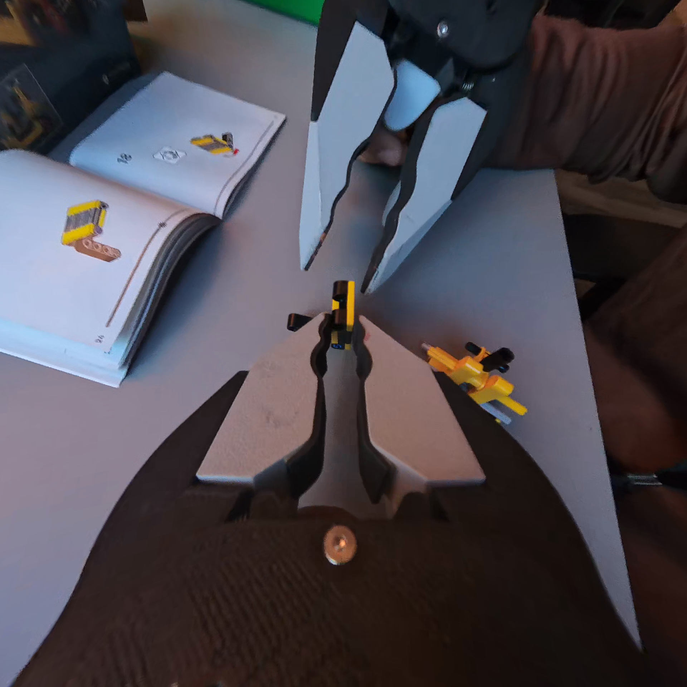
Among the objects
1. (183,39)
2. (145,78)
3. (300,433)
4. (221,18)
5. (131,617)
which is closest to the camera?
(131,617)

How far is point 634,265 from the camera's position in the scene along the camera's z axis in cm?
30.6

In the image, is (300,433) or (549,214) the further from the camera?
(549,214)

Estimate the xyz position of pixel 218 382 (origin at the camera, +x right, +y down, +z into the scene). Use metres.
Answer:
(-0.067, 0.021, 0.154)

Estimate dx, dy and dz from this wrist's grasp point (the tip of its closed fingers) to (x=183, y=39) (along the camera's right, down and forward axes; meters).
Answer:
(-0.141, -0.252, 0.102)

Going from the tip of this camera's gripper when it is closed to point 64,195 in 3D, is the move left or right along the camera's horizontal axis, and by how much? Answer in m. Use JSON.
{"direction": "left", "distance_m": 0.140}

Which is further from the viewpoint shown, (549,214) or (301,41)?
(301,41)

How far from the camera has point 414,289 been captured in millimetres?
196

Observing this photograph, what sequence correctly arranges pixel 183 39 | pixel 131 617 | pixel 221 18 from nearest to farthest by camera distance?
1. pixel 131 617
2. pixel 183 39
3. pixel 221 18

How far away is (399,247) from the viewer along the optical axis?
0.479ft

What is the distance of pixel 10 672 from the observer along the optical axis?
10.5 centimetres

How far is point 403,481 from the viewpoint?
0.066 metres

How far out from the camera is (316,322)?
0.122 m

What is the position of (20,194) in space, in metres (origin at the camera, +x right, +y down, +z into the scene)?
(-0.158, -0.073, 0.141)

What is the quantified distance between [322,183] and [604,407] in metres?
0.271

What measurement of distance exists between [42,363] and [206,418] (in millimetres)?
128

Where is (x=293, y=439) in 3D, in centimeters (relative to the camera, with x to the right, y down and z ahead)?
(-1.3, 2.4, 7.2)

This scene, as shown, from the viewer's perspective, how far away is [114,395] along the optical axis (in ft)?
0.469

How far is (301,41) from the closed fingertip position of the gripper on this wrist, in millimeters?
313

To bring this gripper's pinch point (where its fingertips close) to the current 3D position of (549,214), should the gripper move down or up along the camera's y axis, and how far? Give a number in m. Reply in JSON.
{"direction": "up", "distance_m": 0.096}

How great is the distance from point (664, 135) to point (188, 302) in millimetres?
403

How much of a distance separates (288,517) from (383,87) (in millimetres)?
165

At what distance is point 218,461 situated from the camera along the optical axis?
6.7 centimetres

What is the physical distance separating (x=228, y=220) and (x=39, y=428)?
0.489 ft

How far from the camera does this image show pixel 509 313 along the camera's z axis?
0.201 m

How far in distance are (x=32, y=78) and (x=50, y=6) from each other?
4.1 centimetres

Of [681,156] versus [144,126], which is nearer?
[144,126]
